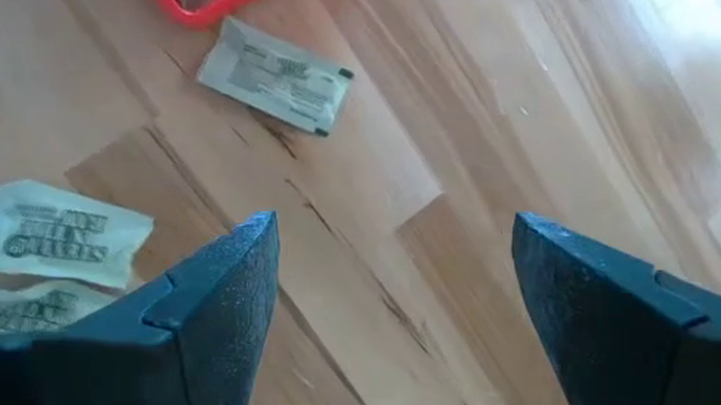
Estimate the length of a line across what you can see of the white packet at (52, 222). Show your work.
True size ≈ 3.3 cm
Opposite edges: (46, 275), (57, 189)
Apparent size = √((57 - 46)² + (275 - 189)²) = 87 px
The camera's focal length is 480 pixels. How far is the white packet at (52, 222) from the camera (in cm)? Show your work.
Distance from the camera = focal length × true size / apparent size = 480 × 3.3 / 87 = 18.2 cm
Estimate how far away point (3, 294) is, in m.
0.180
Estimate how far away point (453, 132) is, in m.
0.241
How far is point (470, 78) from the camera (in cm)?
24.6
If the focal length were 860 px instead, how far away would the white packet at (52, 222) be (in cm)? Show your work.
Distance from the camera = focal length × true size / apparent size = 860 × 3.3 / 87 = 32.6 cm
